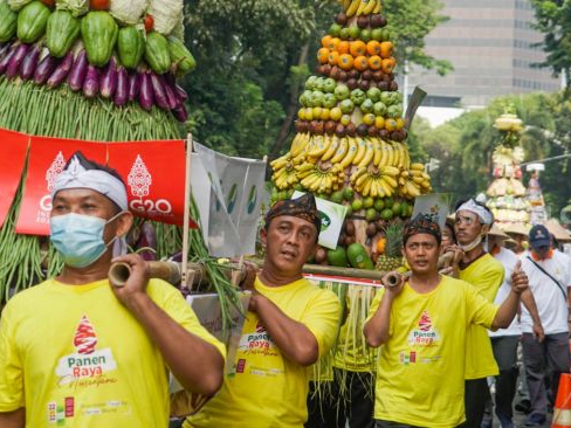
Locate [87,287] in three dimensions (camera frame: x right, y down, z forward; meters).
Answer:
(-0.59, 0.22, 4.05)

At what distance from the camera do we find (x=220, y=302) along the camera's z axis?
5.26 m

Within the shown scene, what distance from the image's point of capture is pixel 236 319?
545cm

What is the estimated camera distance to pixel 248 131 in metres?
35.0

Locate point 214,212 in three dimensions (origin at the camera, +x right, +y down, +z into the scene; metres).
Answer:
(-0.28, -0.01, 5.52)

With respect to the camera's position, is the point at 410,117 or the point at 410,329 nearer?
the point at 410,329

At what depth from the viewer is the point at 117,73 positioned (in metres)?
5.80

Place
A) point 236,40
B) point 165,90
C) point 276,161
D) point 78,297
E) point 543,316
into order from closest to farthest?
point 78,297, point 165,90, point 276,161, point 543,316, point 236,40

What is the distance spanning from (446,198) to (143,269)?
234 inches

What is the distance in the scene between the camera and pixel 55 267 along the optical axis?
5.29 meters

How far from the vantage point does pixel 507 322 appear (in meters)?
7.46

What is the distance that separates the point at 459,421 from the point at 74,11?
10.3ft

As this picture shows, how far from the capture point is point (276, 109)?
37375 mm

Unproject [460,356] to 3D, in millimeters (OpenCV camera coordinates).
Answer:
(946, 769, 7448)

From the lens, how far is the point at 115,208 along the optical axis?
13.6 ft

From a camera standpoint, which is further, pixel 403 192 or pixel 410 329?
pixel 403 192

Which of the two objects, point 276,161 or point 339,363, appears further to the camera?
point 276,161

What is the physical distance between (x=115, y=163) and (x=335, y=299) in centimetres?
113

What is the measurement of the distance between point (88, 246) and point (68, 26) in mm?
2036

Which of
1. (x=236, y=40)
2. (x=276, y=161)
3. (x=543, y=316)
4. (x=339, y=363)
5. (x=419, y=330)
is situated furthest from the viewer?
(x=236, y=40)

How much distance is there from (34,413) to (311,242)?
2.21 meters

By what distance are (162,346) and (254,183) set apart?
224cm

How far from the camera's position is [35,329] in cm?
399
